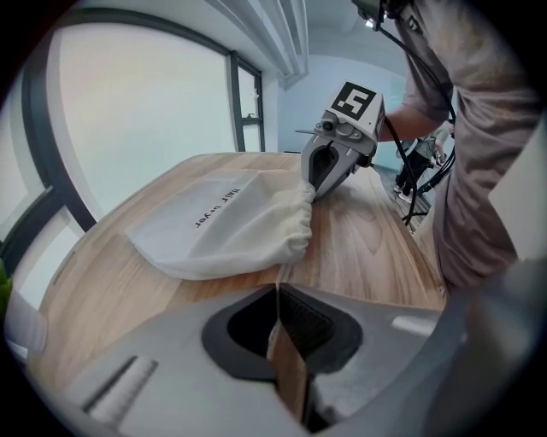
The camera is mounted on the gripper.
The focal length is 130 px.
depth at the surface at 202,212 ... 17 centimetres
Euclidean the surface at 284,338–the surface at 202,212 ... 18 centimetres
depth order the surface at 284,338 vs the surface at 170,230 - farther ... the surface at 170,230
depth diff the surface at 292,107 - the surface at 220,331 ... 220 centimetres
distance from camera to the surface at 266,142 ... 225 centimetres
